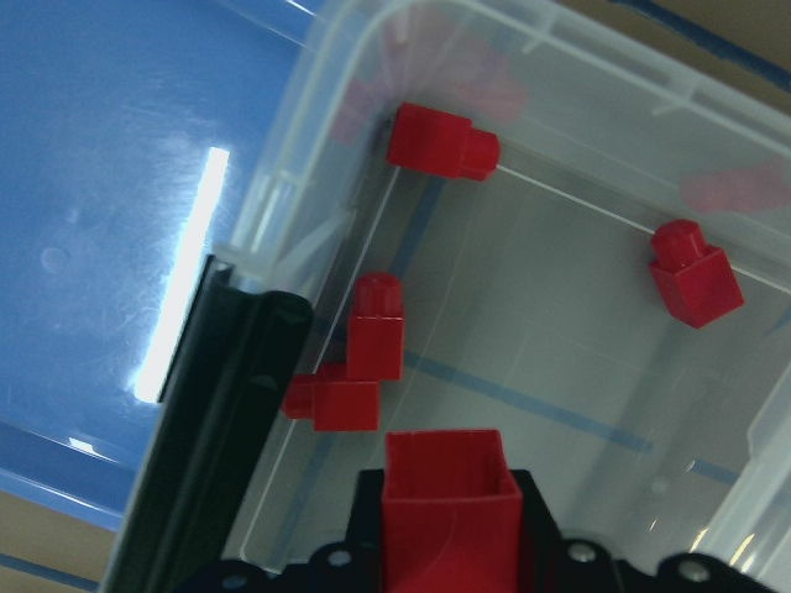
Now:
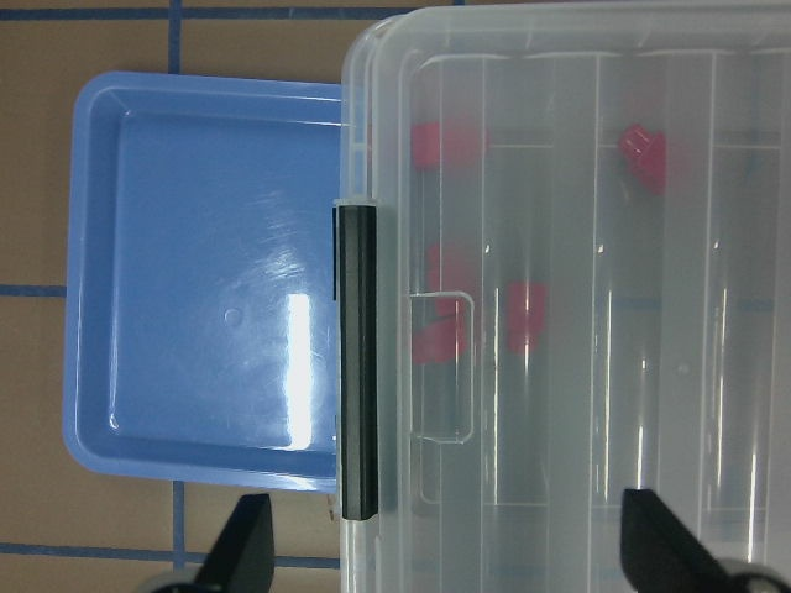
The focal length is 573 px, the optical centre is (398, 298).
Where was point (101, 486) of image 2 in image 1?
out of view
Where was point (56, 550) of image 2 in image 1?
out of view
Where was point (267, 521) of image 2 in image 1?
on the gripper
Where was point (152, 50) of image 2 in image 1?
out of view
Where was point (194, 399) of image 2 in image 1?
out of view
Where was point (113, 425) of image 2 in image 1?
out of view
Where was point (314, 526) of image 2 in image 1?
[50, 529]
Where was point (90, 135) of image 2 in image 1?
out of view
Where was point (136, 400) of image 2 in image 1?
out of view
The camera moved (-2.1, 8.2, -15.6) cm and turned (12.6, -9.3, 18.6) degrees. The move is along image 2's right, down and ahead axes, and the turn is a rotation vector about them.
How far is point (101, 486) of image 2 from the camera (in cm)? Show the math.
Match in image 1: out of view, so can't triangulate
Depth by eye ≈ 51.2 cm
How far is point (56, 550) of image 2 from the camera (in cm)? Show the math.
Match in image 1: out of view, so can't triangulate
Depth by eye ≈ 51.9 cm
